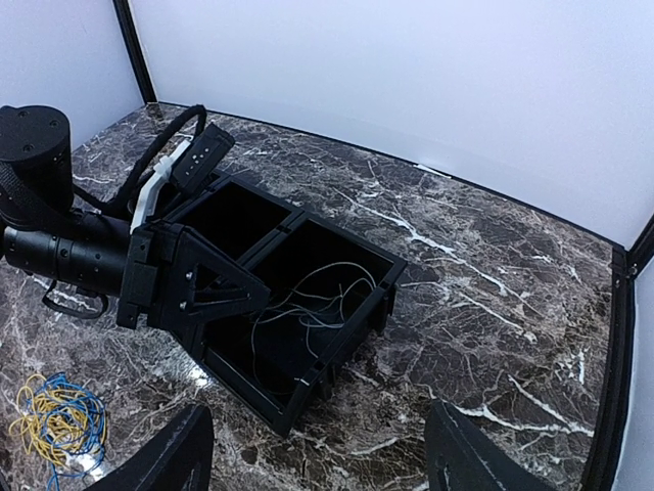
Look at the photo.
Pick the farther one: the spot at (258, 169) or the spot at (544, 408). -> the spot at (258, 169)
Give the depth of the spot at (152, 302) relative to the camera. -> 0.203 m
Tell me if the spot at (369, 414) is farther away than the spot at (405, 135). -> no
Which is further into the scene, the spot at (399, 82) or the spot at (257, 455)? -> the spot at (399, 82)
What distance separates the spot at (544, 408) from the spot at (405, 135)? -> 0.449 m
